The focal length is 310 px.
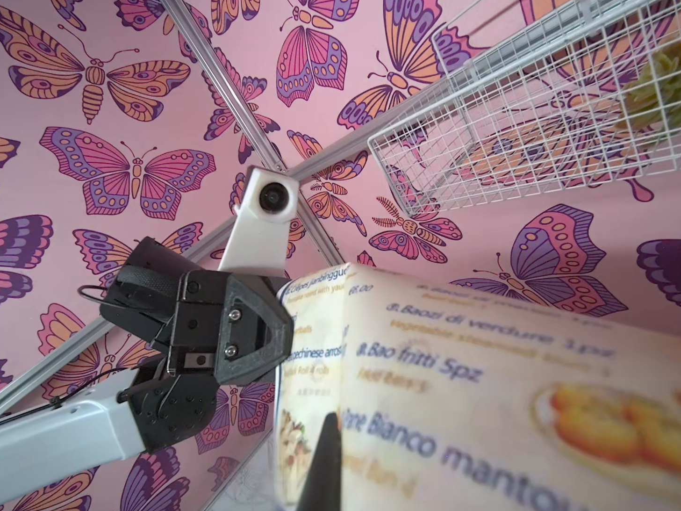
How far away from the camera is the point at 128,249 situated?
639 mm

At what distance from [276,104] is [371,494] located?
709mm

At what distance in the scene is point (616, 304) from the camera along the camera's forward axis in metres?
0.420

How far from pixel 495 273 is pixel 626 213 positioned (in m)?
0.201

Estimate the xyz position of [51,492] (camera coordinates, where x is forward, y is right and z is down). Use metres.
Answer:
(0.567, -0.516, 0.395)

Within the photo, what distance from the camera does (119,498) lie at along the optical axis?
0.623 m

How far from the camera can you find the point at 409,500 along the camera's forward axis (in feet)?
0.204

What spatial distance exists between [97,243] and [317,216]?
470mm

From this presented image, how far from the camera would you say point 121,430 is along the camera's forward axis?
0.895 feet

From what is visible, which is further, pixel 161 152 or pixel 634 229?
pixel 161 152

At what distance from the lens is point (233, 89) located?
2.377 ft

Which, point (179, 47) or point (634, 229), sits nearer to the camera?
point (634, 229)

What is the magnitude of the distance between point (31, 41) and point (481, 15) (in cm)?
75.9

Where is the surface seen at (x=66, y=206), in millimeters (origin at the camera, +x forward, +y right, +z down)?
(588, -514, -86)

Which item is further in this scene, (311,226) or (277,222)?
(311,226)

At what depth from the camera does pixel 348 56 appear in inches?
18.75

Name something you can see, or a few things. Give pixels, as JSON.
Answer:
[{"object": "printed sheet", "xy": [530, 389]}]

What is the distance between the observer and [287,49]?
1.818 ft
